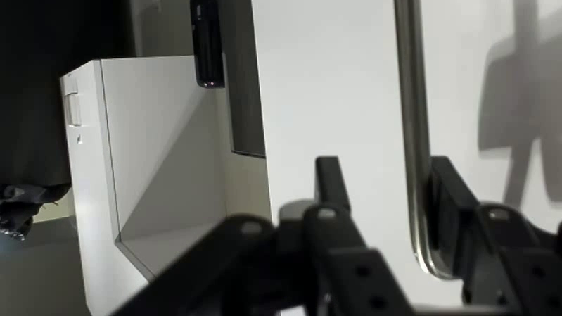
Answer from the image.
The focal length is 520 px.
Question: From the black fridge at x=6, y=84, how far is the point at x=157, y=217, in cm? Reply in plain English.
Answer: It's about 94 cm.

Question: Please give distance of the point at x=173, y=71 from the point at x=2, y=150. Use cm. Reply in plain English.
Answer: That's roughly 91 cm.

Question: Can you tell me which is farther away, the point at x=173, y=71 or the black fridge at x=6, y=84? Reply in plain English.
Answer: That's the black fridge at x=6, y=84.

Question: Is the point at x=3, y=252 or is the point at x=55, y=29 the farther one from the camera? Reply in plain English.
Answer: Farther: the point at x=3, y=252

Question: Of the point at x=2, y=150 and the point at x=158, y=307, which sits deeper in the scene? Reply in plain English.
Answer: Farther: the point at x=2, y=150

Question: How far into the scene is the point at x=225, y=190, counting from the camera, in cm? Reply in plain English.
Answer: 146 cm from the camera.

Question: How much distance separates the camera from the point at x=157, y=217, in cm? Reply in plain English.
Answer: The depth is 139 cm.

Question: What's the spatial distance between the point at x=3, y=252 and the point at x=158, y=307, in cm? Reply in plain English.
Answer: Somewhere around 300 cm.

